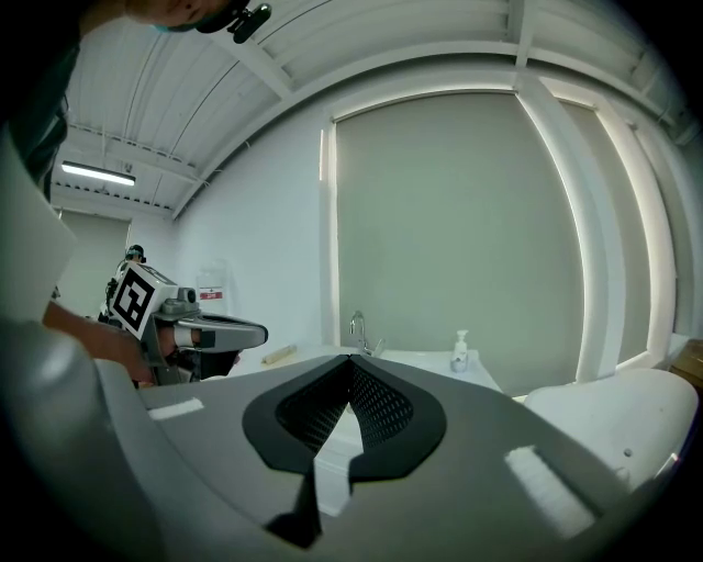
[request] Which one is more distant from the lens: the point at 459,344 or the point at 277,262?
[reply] point at 277,262
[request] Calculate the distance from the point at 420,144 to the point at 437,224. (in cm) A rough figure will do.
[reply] 56
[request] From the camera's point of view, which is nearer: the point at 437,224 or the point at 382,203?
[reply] point at 437,224
